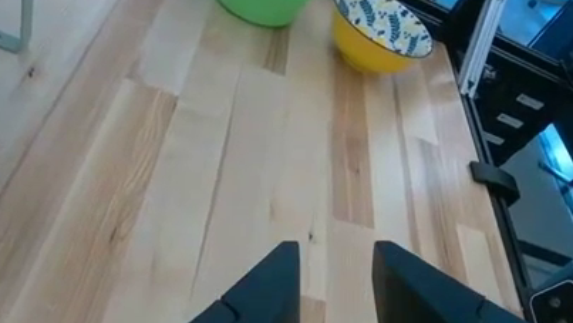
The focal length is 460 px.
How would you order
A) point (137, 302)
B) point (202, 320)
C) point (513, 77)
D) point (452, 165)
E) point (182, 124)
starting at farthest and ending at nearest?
point (513, 77), point (452, 165), point (182, 124), point (137, 302), point (202, 320)

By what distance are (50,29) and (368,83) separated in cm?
31.2

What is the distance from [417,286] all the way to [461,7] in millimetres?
643

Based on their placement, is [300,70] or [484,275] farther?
[300,70]

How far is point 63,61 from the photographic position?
14.03 inches

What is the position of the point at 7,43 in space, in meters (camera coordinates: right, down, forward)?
(-0.203, -0.086, 0.343)

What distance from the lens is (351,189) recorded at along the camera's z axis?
0.392 meters

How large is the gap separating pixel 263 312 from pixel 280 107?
36.3 cm

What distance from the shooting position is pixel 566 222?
2.187 meters

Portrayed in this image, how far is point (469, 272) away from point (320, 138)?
174mm

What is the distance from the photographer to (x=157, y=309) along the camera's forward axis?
263 mm

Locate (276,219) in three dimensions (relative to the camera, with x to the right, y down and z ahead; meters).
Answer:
(-0.007, 0.043, 0.340)

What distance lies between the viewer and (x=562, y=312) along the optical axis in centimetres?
34.3

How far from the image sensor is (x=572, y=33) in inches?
100.93

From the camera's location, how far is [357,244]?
0.355 metres

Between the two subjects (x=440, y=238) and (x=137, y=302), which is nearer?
(x=137, y=302)

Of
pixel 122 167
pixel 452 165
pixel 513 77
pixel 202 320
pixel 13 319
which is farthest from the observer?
pixel 513 77

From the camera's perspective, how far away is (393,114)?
1.612 ft

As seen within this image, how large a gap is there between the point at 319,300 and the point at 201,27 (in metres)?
0.286

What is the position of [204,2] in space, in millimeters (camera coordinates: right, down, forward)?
(-85, -164, 485)

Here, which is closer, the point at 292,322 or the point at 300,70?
the point at 292,322

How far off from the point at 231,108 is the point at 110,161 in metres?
0.118

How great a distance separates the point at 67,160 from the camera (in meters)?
0.303
